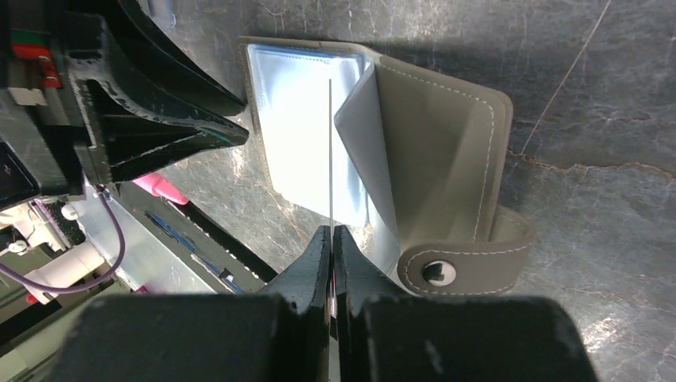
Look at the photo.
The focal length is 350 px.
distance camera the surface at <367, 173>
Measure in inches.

5.8

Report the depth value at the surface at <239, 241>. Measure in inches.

13.5

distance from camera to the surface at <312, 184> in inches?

8.0

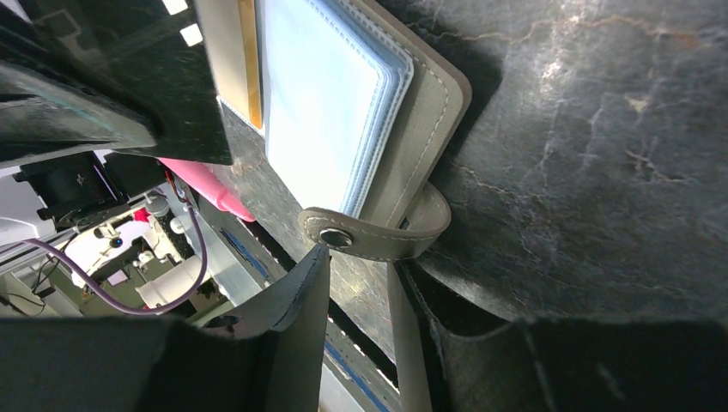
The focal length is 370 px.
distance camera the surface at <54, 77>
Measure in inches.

4.9

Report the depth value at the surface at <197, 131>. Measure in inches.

5.8

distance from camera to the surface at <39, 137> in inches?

5.6

